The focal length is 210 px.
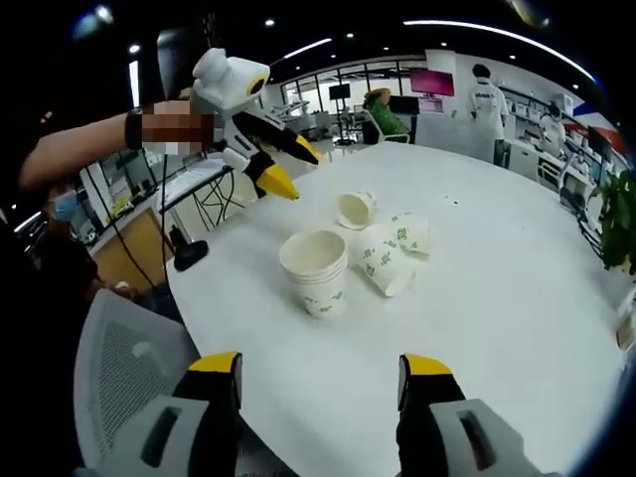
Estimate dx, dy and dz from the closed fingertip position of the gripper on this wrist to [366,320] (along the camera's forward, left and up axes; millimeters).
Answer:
(130, -51, -33)

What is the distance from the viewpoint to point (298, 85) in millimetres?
4352

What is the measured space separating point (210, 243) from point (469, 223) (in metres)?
0.613

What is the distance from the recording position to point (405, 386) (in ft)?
0.245

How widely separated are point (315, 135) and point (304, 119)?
19.67 inches

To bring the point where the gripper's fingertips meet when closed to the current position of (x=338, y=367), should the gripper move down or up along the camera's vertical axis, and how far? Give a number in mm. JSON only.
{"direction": "down", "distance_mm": 77}

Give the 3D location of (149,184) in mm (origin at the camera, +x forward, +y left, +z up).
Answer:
(3991, 4517, 1836)

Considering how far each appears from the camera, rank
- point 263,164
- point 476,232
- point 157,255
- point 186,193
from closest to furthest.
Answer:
1. point 263,164
2. point 476,232
3. point 186,193
4. point 157,255

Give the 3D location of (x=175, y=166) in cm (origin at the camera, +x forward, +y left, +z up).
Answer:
(424.8, 381.5, 230.7)

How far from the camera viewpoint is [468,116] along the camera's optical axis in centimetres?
174.7

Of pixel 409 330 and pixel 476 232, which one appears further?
pixel 476 232

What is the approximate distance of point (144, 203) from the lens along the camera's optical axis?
4.005 feet

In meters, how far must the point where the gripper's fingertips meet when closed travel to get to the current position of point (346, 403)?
0.120

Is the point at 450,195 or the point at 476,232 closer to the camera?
the point at 476,232

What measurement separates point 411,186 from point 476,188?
0.229 meters

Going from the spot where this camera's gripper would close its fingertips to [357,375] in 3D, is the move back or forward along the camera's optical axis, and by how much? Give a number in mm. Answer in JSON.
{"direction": "forward", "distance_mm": 77}

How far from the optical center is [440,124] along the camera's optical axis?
2.547 ft

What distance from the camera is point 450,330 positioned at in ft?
0.712

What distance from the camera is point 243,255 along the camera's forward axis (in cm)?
40.8

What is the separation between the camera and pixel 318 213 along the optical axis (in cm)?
48.6

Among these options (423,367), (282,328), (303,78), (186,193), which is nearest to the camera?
(423,367)

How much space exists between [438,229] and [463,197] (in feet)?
0.661

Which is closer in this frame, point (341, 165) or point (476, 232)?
point (476, 232)

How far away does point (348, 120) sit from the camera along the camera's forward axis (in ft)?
13.354

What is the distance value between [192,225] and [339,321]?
194.5 cm

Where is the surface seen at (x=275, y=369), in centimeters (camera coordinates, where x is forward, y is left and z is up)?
(22.4, 5.3, -14.3)

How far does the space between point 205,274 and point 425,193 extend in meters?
0.569
